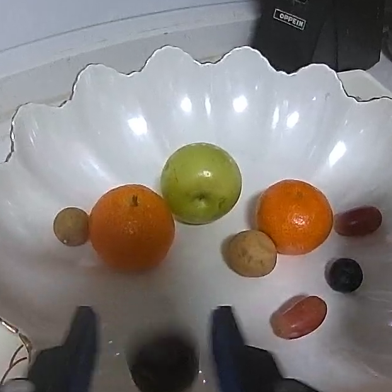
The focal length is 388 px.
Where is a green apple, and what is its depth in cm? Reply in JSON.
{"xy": [201, 183], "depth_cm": 21.5}
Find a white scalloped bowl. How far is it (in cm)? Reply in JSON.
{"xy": [96, 105], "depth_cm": 25.9}
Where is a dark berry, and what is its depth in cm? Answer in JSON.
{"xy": [343, 274], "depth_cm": 20.2}
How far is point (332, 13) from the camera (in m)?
0.317
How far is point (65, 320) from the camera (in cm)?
17.8
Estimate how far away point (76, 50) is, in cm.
34.5
